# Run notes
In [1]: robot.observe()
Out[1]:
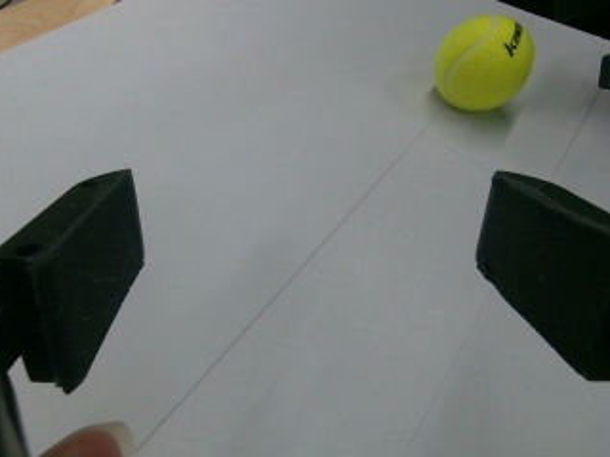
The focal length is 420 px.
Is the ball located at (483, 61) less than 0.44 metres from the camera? yes
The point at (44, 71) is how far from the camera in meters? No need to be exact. 0.30
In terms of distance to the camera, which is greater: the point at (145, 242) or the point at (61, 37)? point at (61, 37)
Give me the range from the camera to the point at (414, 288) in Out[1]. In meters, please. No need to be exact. 0.23
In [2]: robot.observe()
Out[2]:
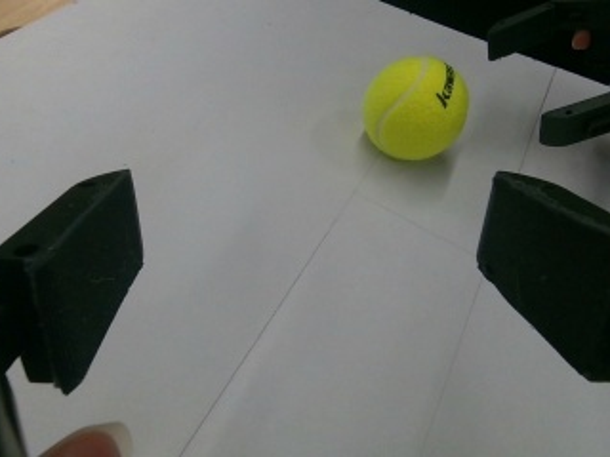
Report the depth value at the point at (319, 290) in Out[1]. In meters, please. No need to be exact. 0.23
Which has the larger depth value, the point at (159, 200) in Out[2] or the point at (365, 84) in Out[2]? point at (365, 84) in Out[2]
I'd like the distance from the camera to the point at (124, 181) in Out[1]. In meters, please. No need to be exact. 0.09
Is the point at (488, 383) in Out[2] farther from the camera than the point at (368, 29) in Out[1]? no
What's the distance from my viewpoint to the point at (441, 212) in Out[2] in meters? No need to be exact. 0.28
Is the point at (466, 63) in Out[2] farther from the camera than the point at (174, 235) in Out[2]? yes
